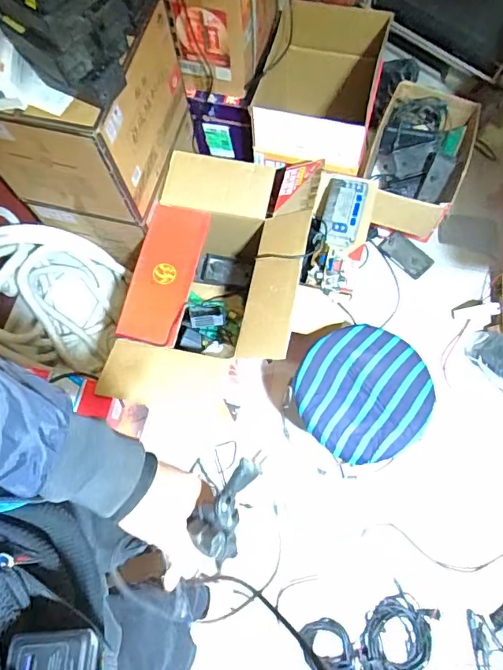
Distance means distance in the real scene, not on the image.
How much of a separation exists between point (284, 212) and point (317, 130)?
20.6 centimetres

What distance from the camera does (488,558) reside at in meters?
1.144

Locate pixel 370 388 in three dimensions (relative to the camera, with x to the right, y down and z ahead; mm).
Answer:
(245, 111, 988)

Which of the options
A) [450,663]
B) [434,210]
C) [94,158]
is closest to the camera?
[94,158]

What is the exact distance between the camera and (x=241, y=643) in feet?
3.710

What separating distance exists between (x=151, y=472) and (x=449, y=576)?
40.03 inches

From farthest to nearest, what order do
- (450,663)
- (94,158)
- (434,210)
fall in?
(434,210)
(450,663)
(94,158)

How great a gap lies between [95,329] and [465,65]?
1.308 meters

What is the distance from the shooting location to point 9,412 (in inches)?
13.18

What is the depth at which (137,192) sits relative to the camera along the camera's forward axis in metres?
1.117

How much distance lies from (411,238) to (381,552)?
0.867 metres

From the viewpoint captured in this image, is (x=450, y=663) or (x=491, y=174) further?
(x=491, y=174)

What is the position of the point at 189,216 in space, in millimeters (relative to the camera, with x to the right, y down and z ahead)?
(-158, -302, 1220)

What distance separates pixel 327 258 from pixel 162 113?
51.5 centimetres

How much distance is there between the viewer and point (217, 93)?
4.087ft

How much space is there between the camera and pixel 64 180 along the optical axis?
1065 mm

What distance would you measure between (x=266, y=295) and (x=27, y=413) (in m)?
0.788

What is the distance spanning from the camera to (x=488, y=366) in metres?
1.231

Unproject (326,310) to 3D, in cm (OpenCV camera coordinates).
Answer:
(17.6, -5.8, 112.0)

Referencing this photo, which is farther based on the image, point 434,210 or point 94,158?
point 434,210

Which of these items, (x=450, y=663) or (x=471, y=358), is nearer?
(x=450, y=663)

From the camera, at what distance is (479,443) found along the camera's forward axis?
1.254 metres

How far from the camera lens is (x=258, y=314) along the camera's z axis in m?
1.086
